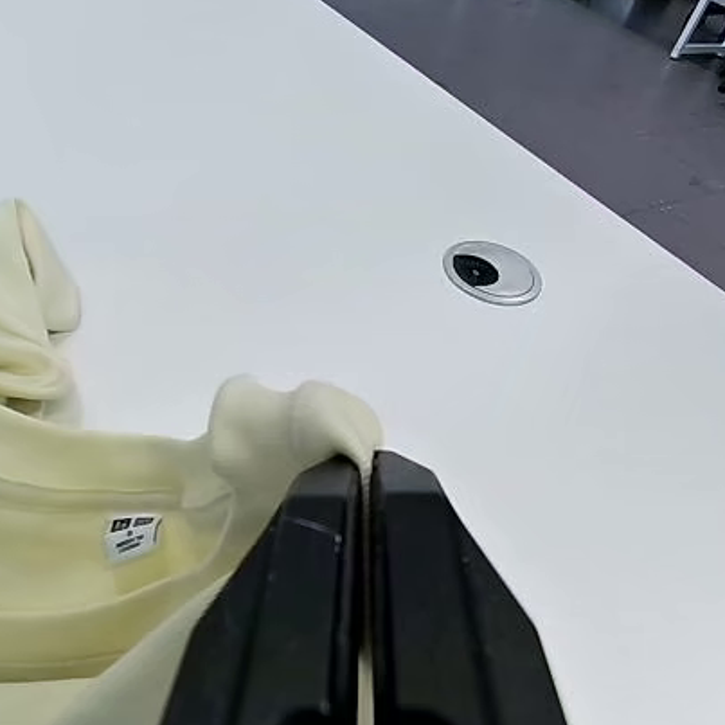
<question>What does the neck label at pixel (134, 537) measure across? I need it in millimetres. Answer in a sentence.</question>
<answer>The neck label at pixel (134, 537) is roughly 16 mm across.</answer>
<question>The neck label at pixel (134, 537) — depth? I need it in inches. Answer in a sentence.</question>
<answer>The neck label at pixel (134, 537) appears at a camera distance of 6.9 in.</answer>
